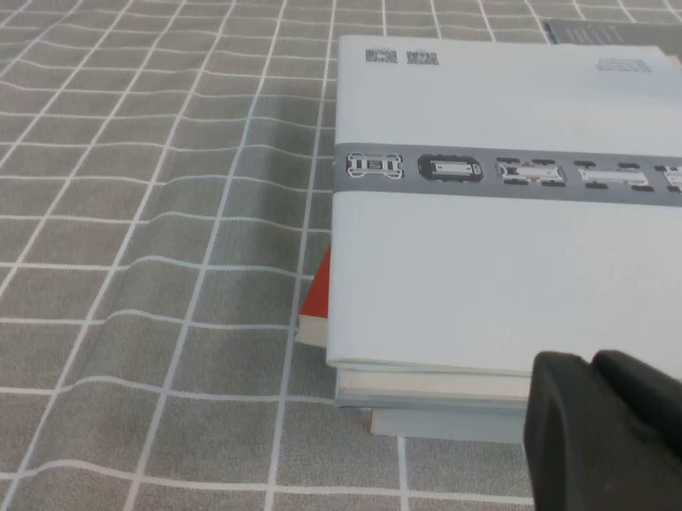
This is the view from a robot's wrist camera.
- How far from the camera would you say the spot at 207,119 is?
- 0.48 m.
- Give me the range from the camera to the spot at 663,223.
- 0.29 m.
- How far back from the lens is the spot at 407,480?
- 0.25 m.
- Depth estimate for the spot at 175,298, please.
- 0.32 m.
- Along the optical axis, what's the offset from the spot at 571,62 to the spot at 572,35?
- 0.23 m.
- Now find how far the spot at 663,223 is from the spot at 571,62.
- 0.19 m.
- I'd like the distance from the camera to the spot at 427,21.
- 0.68 m.
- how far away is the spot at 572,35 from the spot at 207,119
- 0.41 m.
